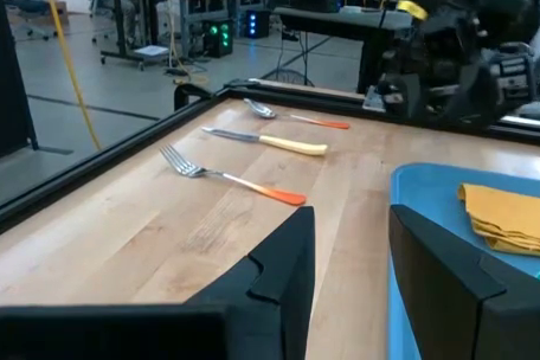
> Horizontal alignment with the tray at (441, 190) requires moving which way, left or right?
For the tray at (441, 190), it's right.
> What distance along the pointing axis separates the jaws from the tray at (441, 190), in centimetres?
37 cm or so.
